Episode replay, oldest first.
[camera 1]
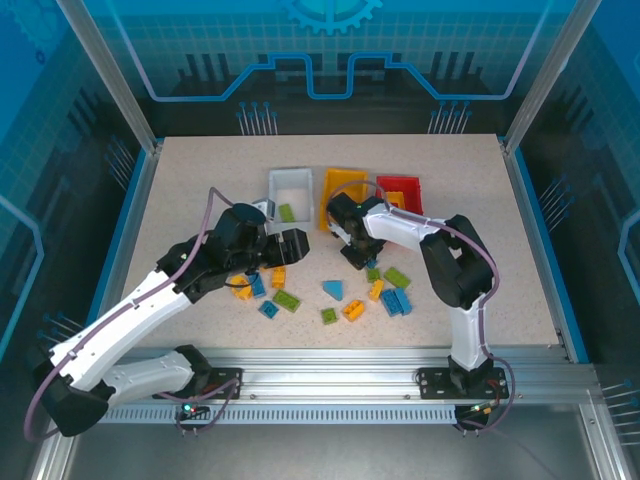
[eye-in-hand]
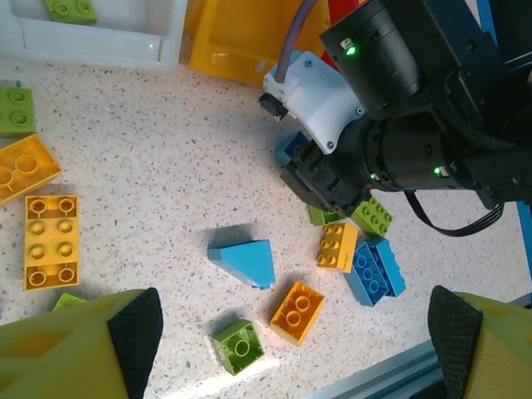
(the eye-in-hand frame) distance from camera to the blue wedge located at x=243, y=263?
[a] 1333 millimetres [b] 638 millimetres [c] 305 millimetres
c
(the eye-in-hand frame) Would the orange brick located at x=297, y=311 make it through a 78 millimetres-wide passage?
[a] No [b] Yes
b
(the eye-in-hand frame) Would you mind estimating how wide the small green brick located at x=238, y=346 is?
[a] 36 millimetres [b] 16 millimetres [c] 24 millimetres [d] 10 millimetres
a
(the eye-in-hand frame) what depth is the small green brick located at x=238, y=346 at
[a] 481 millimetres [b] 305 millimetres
b
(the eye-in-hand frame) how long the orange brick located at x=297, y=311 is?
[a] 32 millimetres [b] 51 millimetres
b
